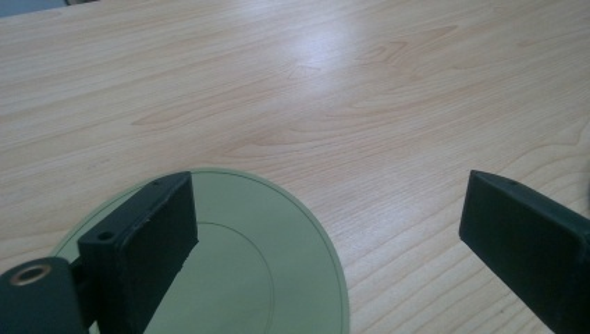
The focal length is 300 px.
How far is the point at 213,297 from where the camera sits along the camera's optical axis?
0.151 m

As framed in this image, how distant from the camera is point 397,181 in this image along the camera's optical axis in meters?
0.204

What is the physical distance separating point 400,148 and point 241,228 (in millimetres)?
128

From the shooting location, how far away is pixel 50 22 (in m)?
0.280

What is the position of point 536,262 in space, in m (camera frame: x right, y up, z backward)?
(0.058, -0.023, -0.072)

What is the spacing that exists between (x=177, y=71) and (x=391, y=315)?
23.8cm

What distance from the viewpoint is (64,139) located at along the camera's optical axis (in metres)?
0.208

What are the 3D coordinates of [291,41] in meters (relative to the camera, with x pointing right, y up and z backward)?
(-0.004, 0.120, -0.286)

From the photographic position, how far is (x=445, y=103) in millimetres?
250

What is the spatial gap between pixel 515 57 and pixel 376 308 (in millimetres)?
284

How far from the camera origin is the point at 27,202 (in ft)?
0.594

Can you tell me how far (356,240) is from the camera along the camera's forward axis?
18.0 cm

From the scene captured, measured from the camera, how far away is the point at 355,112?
0.783 ft

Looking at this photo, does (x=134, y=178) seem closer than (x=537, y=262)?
No

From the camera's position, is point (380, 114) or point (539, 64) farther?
point (539, 64)

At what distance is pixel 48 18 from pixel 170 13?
0.111 meters

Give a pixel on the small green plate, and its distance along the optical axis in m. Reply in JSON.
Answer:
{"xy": [278, 230], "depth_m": 0.173}

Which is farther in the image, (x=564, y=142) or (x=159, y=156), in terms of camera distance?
(x=564, y=142)
